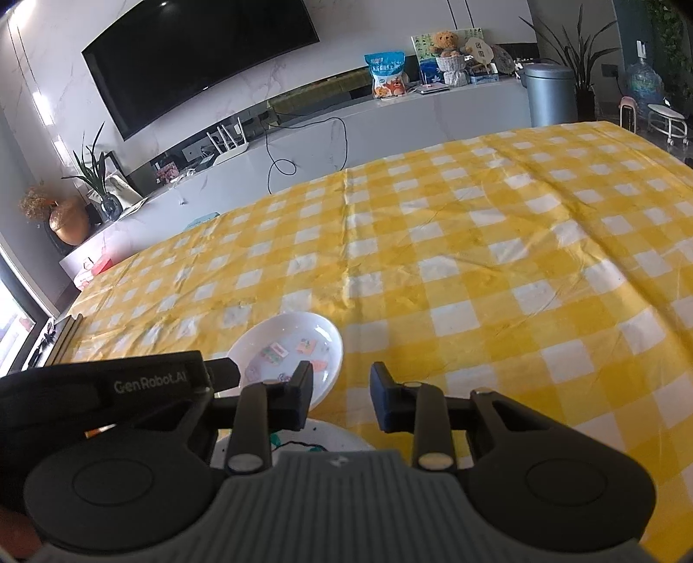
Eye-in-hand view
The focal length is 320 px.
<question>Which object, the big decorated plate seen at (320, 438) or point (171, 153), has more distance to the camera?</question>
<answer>Point (171, 153).</answer>
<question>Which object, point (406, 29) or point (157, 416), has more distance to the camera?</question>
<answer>Point (406, 29).</answer>
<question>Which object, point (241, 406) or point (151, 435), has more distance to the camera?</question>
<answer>Point (241, 406).</answer>
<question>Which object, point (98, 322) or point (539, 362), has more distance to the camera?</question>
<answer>Point (98, 322).</answer>
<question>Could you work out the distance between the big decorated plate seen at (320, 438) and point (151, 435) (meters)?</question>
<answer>0.123 m.</answer>
